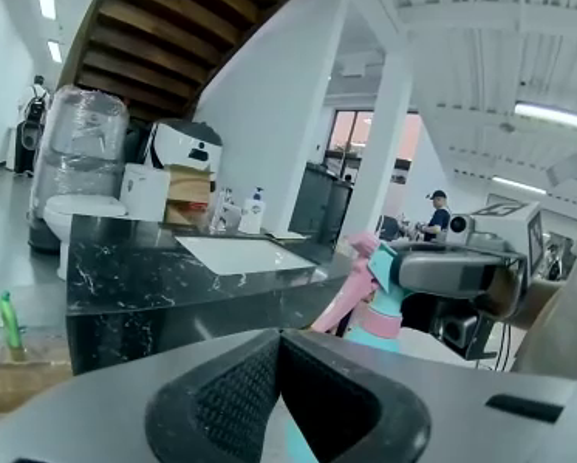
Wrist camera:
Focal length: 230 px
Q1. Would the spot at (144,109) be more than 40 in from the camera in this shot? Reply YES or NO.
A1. YES

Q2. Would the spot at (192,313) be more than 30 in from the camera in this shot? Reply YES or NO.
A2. NO

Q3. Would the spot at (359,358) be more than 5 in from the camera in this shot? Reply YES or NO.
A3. NO

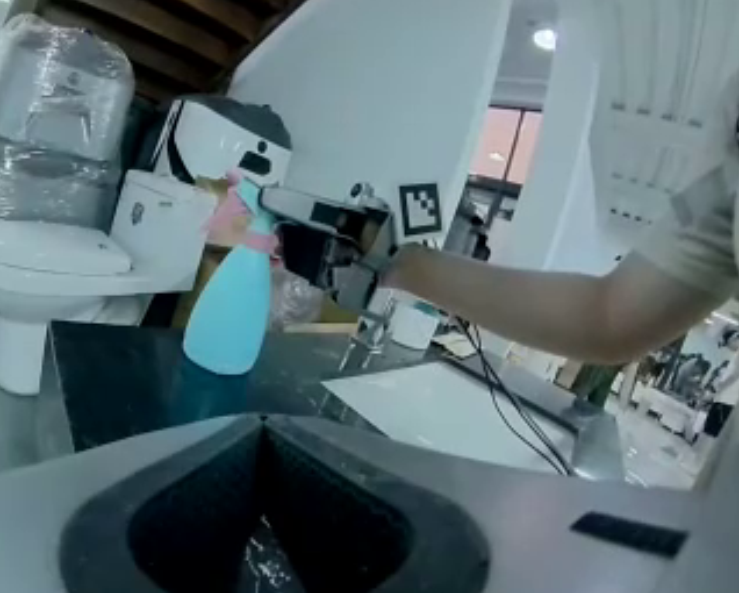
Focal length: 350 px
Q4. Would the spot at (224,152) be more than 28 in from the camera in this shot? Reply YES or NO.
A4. YES

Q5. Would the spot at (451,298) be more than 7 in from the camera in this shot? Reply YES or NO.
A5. YES

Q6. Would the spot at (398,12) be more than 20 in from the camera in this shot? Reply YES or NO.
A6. YES

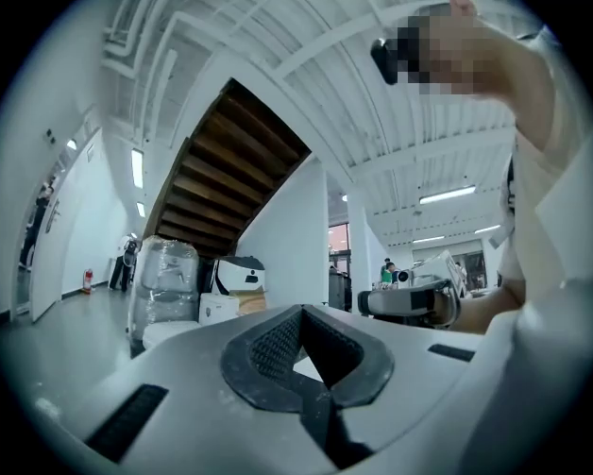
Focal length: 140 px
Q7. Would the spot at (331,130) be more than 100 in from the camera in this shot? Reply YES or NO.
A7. NO

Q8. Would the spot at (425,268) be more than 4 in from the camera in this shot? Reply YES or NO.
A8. YES

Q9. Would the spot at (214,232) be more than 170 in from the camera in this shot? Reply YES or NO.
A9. NO

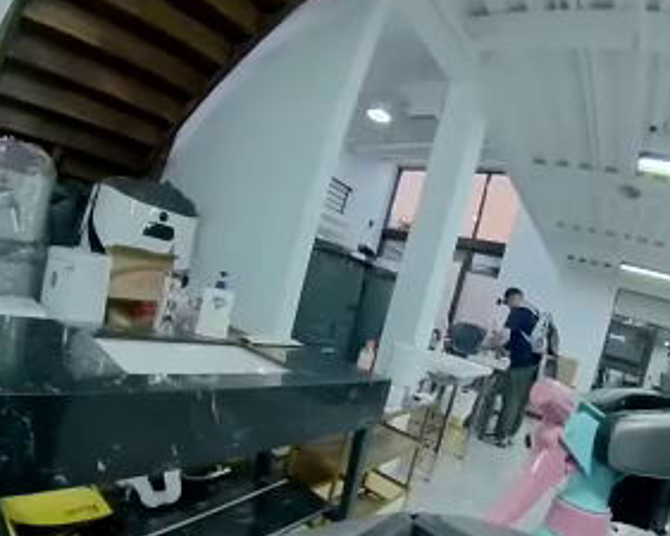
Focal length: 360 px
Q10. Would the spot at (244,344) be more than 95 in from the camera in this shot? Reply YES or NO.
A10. NO

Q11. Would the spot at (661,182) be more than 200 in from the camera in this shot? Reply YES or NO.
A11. NO

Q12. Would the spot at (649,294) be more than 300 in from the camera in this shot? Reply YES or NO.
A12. NO

